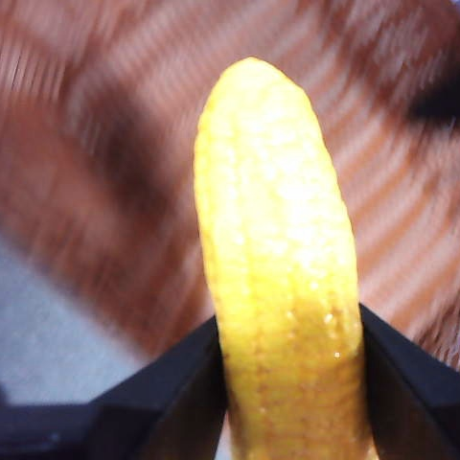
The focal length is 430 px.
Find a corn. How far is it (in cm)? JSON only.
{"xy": [278, 237], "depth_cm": 9.1}
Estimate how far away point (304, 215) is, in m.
0.092
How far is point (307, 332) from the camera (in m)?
0.091
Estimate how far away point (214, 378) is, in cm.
9.3
